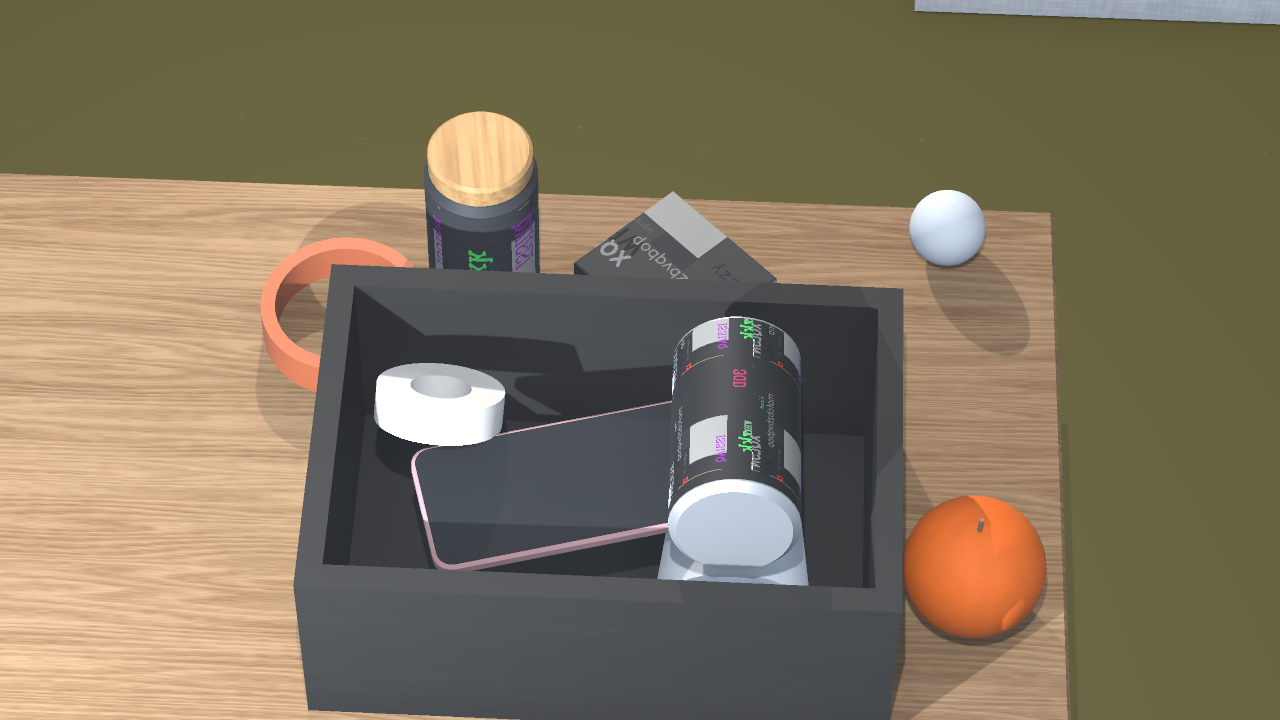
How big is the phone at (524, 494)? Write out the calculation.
Physical size ≈ 12.9 cm
Opposite edges: (422, 514), (669, 466)
Size in pixels = √((669 − 422)² + (514 − 466)²) = 252 px
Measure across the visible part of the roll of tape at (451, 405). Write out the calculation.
Physical size ≈ 6.6 cm
Opposite edges: (375, 398), (503, 410)
Size in pixels = √((503 − 375)² + (410 − 398)²) = 129 px
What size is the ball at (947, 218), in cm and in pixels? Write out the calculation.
Physical size ≈ 4.2 cm
Opposite edges: (947, 190), (947, 265)
Size in pixels = 265 − 190 = 75 px
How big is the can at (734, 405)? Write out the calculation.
Physical size ≈ 13.2 cm
Opposite edges: (734, 317), (734, 570)
Size in pixels = 570 − 317 = 253 px
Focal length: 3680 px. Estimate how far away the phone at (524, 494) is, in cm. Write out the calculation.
Depth = focal length × physical size / size in pixels = 3680 × 12.9 / 252 = 188.4 cm
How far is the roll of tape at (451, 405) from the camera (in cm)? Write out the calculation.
Depth = focal length × physical size / size in pixels = 3680 × 6.6 / 129 = 188.3 cm
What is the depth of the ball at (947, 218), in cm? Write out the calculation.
Depth = focal length × physical size / size in pixels = 3680 × 4.2 / 75 = 206.1 cm
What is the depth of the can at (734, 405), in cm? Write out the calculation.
Depth = focal length × physical size / size in pixels = 3680 × 13.2 / 253 = 192.0 cm
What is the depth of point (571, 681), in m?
1.875
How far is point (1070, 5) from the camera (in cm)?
342.1
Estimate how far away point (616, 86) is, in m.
3.383
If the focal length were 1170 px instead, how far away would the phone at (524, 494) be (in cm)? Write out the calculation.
Depth = focal length × physical size / size in pixels = 1170 × 12.9 / 252 = 59.9 cm
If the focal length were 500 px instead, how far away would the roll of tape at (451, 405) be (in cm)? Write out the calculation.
Depth = focal length × physical size / size in pixels = 500 × 6.6 / 129 = 25.6 cm
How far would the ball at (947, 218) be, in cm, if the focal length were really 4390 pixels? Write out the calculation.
Depth = focal length × physical size / size in pixels = 4390 × 4.2 / 75 = 245.8 cm
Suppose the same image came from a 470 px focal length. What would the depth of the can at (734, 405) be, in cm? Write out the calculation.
Depth = focal length × physical size / size in pixels = 470 × 13.2 / 253 = 24.5 cm
